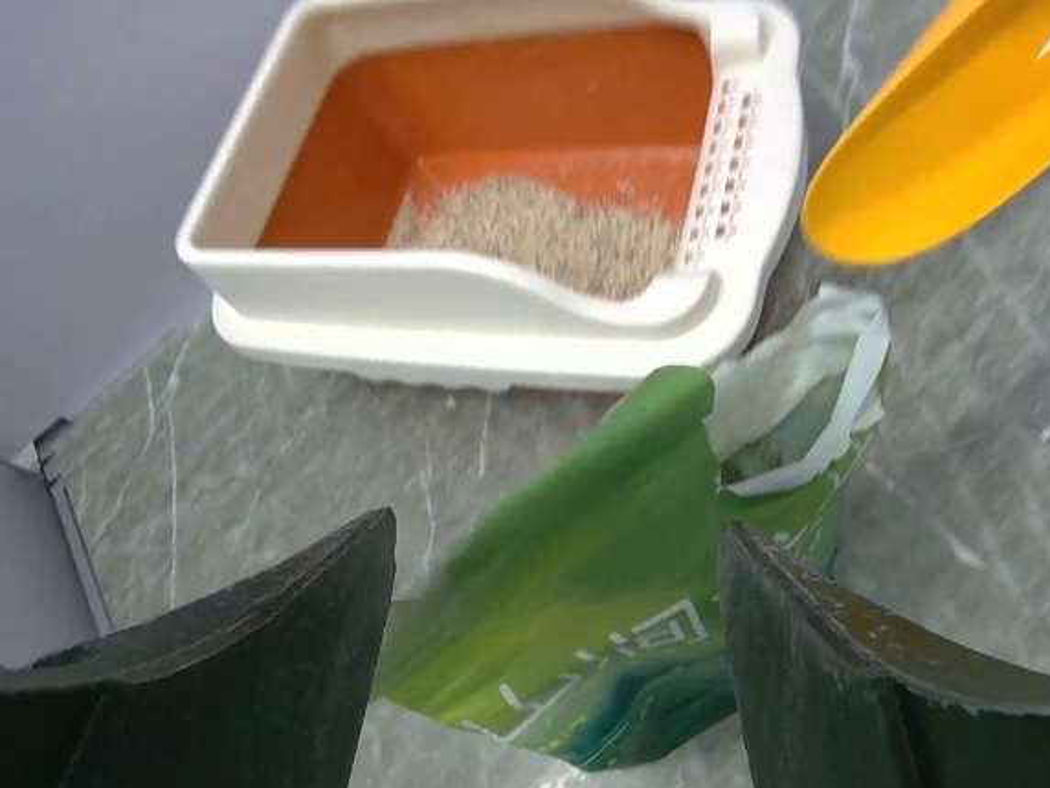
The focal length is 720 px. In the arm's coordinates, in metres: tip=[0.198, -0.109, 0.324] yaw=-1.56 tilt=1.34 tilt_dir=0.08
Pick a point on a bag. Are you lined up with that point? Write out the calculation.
Bag: at (564, 638)
Spot straight below the gripper: (660, 639)
Gap right in the picture ≈ -0.027 m
Gap up in the picture ≈ -0.004 m
Picture right, in the arm's axes = (cos(yaw), sin(yaw)) = (cos(-1.56), sin(-1.56)) = (0.011, -1.000)
Picture up, in the arm's axes = (-sin(yaw), cos(yaw)) = (1.000, 0.011)
Move = gap right · picture right + gap up · picture up = -0.027 · (0.011, -1.000) + (-0.004) · (1.000, 0.011) = (-0.004, 0.027) m
New position = tip + move = (0.198, -0.109) + (-0.004, 0.027) = (0.194, -0.082) m
Length of the move = √((-0.004)² + 0.027²) = 0.027 m
Lined up (within 0.02 m)? 0.027 ≥ 0.02, so no
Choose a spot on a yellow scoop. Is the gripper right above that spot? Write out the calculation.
Yellow scoop: at (1010, 81)
Spot straight below the gripper: (660, 639)
Gap right in the picture ≈ 0.125 m
Gap up in the picture ≈ 0.142 m
Picture right, in the arm's axes = (cos(yaw), sin(yaw)) = (cos(-1.56), sin(-1.56)) = (0.011, -1.000)
Picture up, in the arm's axes = (-sin(yaw), cos(yaw)) = (1.000, 0.011)
Move = gap right · picture right + gap up · picture up = 0.125 · (0.011, -1.000) + 0.142 · (1.000, 0.011) = (0.143, -0.123) m
New position = tip + move = (0.198, -0.109) + (0.143, -0.123) = (0.341, -0.232) m
Length of the move = √(0.143² + (-0.123)²) = 0.189 m
Lined up (within 0.02 m)? 0.189 ≥ 0.02, so no
